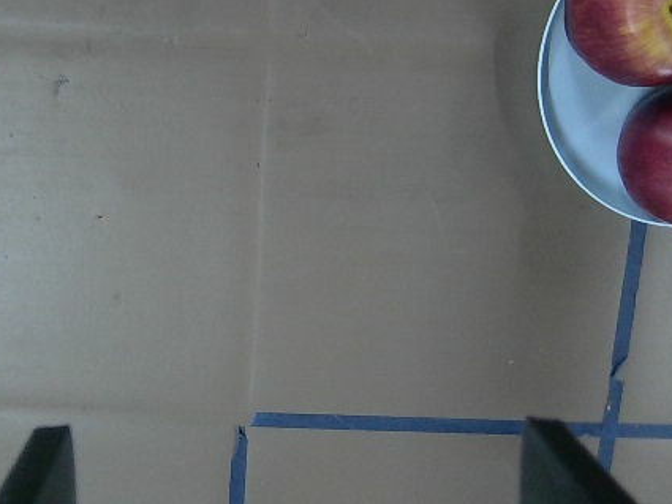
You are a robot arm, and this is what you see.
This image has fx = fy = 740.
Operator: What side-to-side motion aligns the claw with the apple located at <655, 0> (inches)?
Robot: 7.5 inches to the right
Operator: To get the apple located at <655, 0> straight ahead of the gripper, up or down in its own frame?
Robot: up
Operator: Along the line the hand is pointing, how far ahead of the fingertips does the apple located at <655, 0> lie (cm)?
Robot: 21.2 centimeters
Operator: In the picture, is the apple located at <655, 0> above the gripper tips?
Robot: yes
